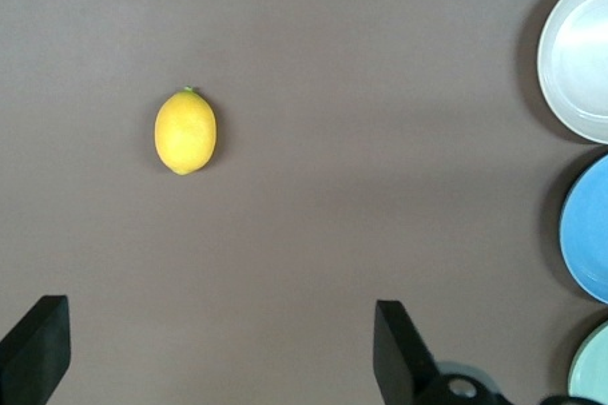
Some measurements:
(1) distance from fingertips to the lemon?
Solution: 358 millimeters.
